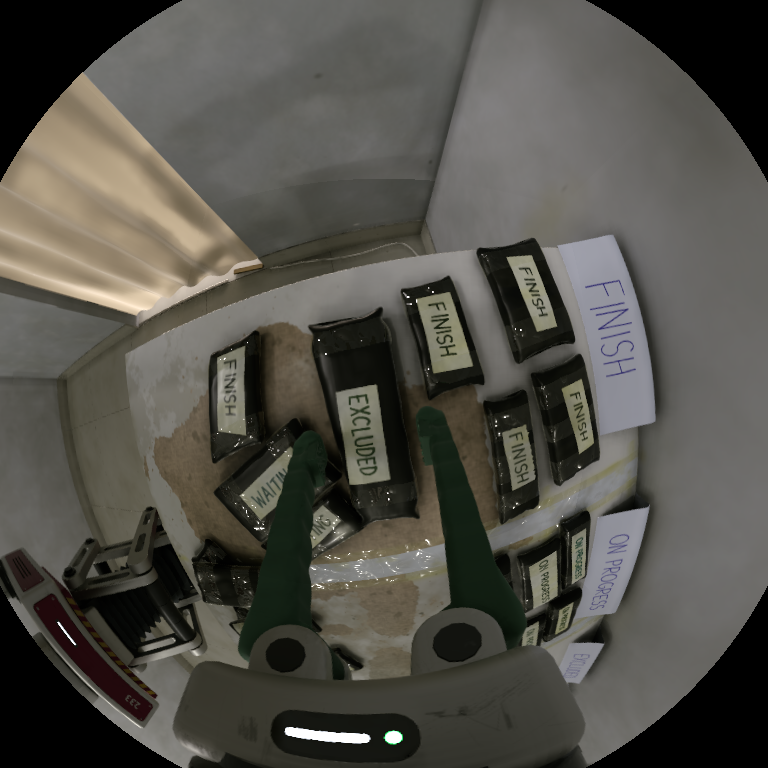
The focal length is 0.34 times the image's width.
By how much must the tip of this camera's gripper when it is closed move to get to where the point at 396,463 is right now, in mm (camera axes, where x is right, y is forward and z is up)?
(18, 8, -20)

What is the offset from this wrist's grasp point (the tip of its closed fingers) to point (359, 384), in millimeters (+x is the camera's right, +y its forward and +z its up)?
(-8, 7, 35)

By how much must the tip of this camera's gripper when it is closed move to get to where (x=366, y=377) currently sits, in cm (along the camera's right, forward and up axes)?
(-0.3, 0.7, 4.0)

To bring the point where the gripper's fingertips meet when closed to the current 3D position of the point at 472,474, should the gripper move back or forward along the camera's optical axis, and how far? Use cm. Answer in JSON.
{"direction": "forward", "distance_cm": 3.9}

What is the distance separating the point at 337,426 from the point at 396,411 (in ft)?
0.139

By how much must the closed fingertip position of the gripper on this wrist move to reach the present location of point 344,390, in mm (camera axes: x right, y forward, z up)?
(-18, 7, 31)

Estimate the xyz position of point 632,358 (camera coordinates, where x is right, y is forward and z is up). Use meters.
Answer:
(0.261, 0.186, 0.027)

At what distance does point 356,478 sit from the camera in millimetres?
176

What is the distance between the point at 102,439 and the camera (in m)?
0.942

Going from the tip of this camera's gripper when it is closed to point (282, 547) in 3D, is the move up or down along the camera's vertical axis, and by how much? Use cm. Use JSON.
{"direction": "down", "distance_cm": 1.8}

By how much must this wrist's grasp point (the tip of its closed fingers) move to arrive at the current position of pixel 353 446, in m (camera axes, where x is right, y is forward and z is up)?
(-0.012, 0.006, -0.008)

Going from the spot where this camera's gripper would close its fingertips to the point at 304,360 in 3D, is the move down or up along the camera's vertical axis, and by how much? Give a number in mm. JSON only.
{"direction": "up", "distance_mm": 55}

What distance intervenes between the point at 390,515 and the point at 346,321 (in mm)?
145

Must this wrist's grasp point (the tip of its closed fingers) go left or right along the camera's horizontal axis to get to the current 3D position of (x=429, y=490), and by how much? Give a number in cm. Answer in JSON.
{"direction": "right", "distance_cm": 4.8}

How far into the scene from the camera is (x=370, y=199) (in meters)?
0.692

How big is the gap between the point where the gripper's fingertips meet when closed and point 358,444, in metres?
0.012

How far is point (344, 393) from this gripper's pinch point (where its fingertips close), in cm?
3.4

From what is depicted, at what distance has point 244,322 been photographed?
0.208 m

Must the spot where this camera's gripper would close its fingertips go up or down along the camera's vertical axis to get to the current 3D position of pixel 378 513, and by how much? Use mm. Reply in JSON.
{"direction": "down", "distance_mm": 60}
